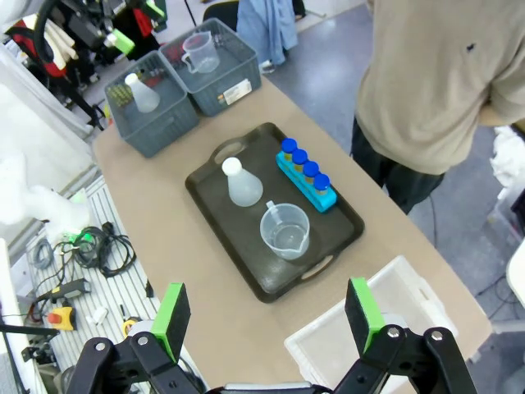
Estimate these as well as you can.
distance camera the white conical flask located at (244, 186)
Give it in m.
0.660
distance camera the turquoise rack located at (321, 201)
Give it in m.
0.638
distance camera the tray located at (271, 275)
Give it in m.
0.654
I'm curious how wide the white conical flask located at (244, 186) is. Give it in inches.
2.7
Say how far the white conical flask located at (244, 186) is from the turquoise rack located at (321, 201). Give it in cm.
17.2
